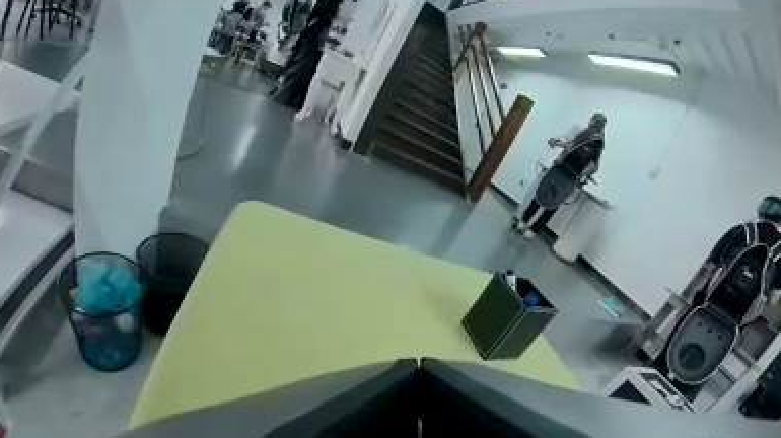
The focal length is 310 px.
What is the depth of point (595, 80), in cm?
353.7
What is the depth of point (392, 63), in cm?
248.1
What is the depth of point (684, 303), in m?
1.942
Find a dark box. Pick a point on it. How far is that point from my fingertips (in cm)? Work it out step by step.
Where the fingertips would meet: pixel (435, 351), depth ≈ 11.0 cm
Dark box: pixel (510, 315), depth ≈ 44.0 cm
Forward = object depth - fingertip depth = 44.0 - 11.0 = 33.0 cm
Right of the fingertips ≈ 13.7 cm
Down from the fingertips ≈ 10.6 cm
Distance = √(forward² + right² + down²) = √(33.0² + 13.7² + 10.6²) = 37.3 cm
